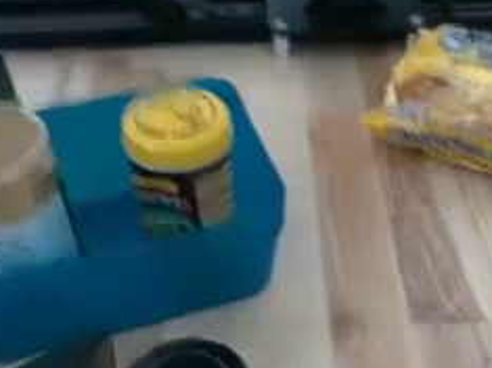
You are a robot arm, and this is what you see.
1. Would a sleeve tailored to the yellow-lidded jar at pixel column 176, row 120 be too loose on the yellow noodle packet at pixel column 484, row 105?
no
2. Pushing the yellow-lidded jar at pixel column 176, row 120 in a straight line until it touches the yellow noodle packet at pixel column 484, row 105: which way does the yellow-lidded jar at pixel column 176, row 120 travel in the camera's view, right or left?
right
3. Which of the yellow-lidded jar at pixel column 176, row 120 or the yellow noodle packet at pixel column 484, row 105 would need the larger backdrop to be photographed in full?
the yellow noodle packet
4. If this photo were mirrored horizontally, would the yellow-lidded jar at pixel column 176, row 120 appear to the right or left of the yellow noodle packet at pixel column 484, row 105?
right
